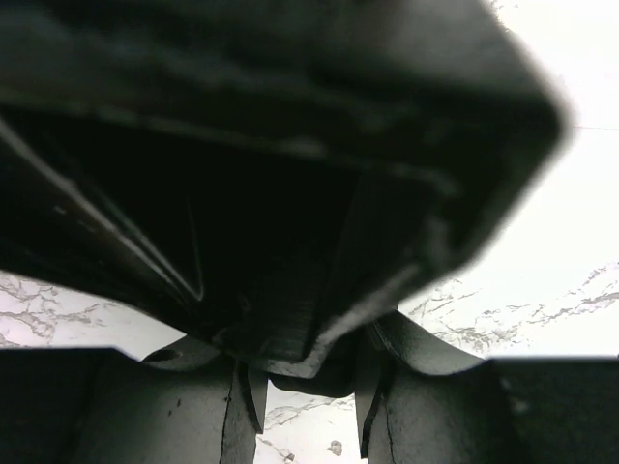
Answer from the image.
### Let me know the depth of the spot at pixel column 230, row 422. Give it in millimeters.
It's roughly 65 millimeters from the lens.

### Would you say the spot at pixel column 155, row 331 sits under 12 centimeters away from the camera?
No.

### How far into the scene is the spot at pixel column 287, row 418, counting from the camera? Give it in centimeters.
Its depth is about 18.8 centimeters.

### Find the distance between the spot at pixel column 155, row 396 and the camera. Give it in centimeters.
Approximately 4.2 centimeters.

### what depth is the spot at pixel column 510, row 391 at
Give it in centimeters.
Roughly 3.2 centimeters.

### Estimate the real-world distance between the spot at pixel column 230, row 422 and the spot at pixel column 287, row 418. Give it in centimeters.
Approximately 13.6 centimeters.

